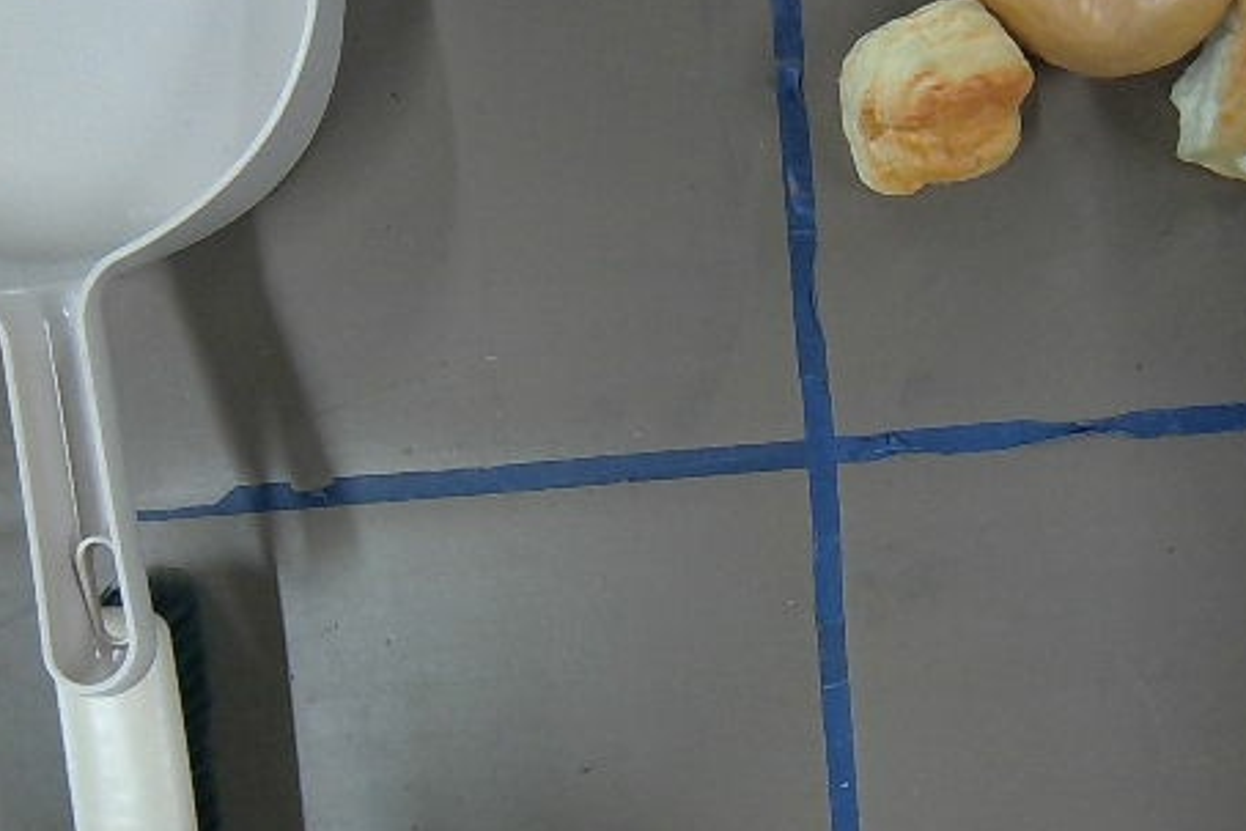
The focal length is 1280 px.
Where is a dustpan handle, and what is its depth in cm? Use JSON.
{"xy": [53, 333], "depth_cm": 39.3}
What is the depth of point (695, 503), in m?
0.456
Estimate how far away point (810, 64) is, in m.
0.437
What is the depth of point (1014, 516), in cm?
45.3
